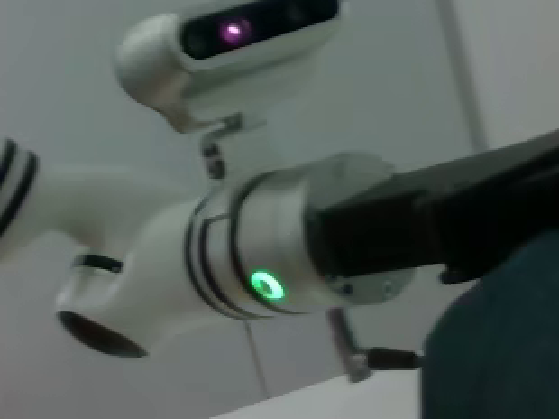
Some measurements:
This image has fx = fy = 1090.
What depth does the camera see the spot at 514,42 at?
(A) 0.6 m
(B) 2.3 m
(C) 1.2 m
(D) 4.3 m
Answer: (C) 1.2 m
Of the spot at 550,71 and the spot at 379,139, which is a longer way from the camera?
(A) the spot at 379,139
(B) the spot at 550,71
Answer: (A) the spot at 379,139
Say the depth of the spot at 336,91.
(A) 0.7 m
(B) 3.0 m
(C) 0.3 m
(D) 1.4 m
Answer: (D) 1.4 m
which of the spot at 323,116 and the spot at 538,4 does the camera see from farther away
(A) the spot at 323,116
(B) the spot at 538,4
Answer: (A) the spot at 323,116
Depth estimate for the spot at 73,365, please.
(A) 4.2 m
(B) 1.5 m
(C) 2.5 m
Answer: (B) 1.5 m
